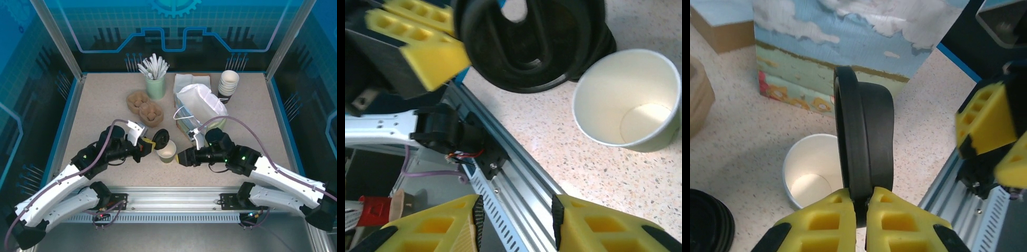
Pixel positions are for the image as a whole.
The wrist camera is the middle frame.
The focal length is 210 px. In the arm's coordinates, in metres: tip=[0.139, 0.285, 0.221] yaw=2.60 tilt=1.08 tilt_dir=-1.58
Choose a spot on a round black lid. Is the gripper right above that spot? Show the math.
Round black lid: at (529, 42)
Spot straight below the gripper: (643, 210)
Error right in the image ≈ 0.013 m (measured in the arm's xy plane; from this camera angle, the point appears left of the landing spot)
Error up in the image ≈ 0.087 m
Image right, in the arm's axes = (cos(yaw), sin(yaw)) = (cos(2.60), sin(2.60)) = (-0.857, 0.516)
Image up, in the arm's axes = (-sin(yaw), cos(yaw)) = (-0.516, -0.857)
Move = error right · image right + error up · image up = 0.013 · (-0.857, 0.516) + 0.087 · (-0.516, -0.857) = (-0.056, -0.068) m
Goal = tip + move = (0.139, 0.285) + (-0.056, -0.068) = (0.083, 0.217) m
Distance to move = √((-0.056)² + (-0.068)²) = 0.088 m
Lined up (within 0.02 m)? 0.088 ≥ 0.02, so no
